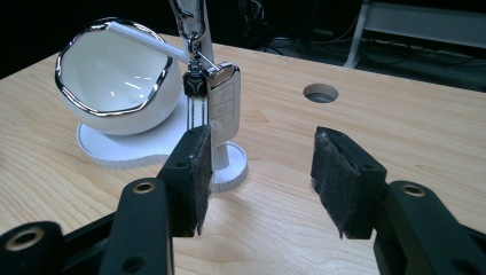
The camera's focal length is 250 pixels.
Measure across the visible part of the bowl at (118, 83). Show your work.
Physical size ~ 13.3 cm
Edges: (76, 35), (162, 121)
Apparent size = sqrt((162 - 76)**2 + (121 - 35)**2) = 122 px
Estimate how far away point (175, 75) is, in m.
0.280
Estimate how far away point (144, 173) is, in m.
0.283
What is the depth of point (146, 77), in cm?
33.3
